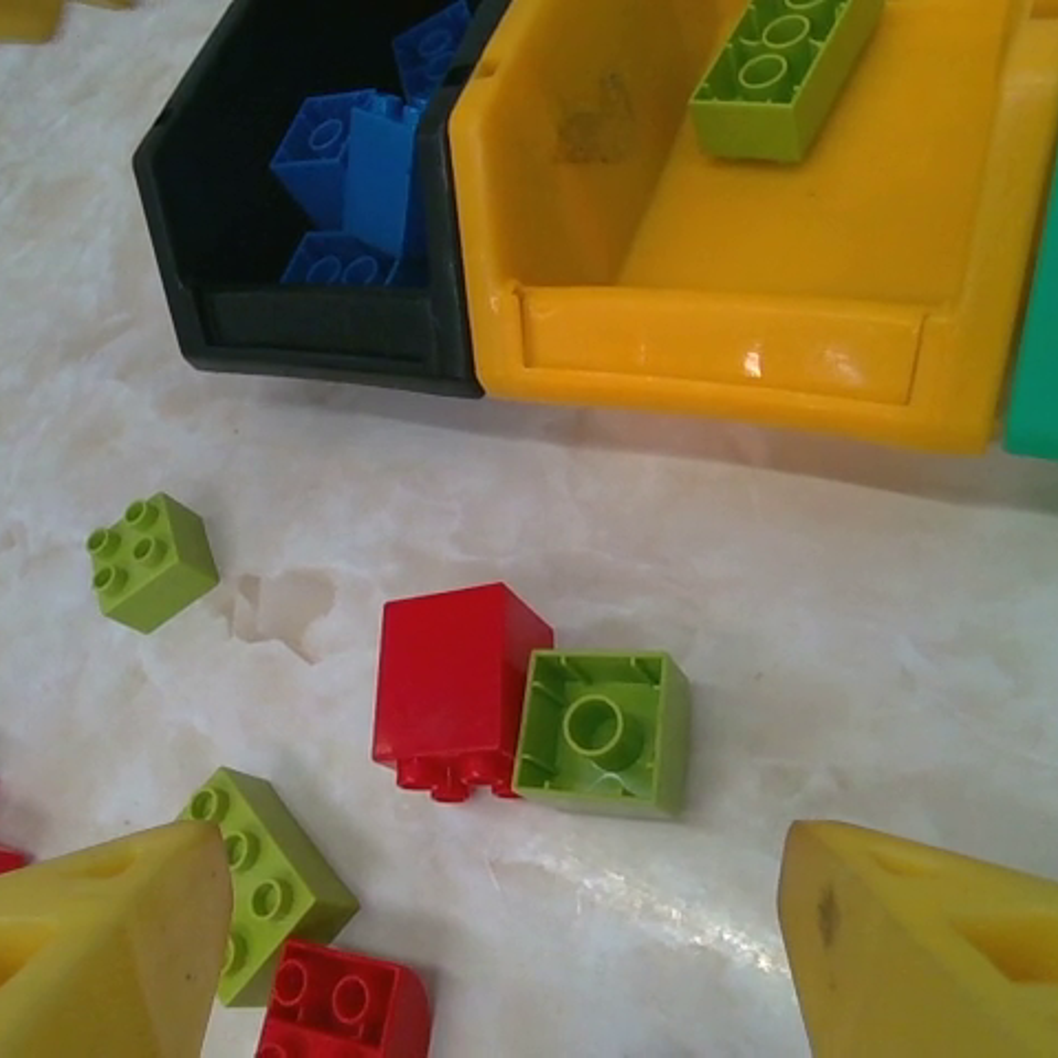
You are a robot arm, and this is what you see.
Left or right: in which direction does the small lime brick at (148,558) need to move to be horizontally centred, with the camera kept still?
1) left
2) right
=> 2) right
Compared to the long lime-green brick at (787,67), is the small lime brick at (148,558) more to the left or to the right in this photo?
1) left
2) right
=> 1) left
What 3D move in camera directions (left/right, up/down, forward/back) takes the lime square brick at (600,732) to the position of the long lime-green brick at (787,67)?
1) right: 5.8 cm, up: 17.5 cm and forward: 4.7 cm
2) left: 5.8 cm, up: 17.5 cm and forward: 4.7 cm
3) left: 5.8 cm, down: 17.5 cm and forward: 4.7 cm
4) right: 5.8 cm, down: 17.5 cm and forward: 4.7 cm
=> 1) right: 5.8 cm, up: 17.5 cm and forward: 4.7 cm
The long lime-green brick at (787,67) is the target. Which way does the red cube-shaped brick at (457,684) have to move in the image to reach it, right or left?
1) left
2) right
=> 2) right
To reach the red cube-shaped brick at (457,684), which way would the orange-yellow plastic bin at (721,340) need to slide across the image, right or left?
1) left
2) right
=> 1) left
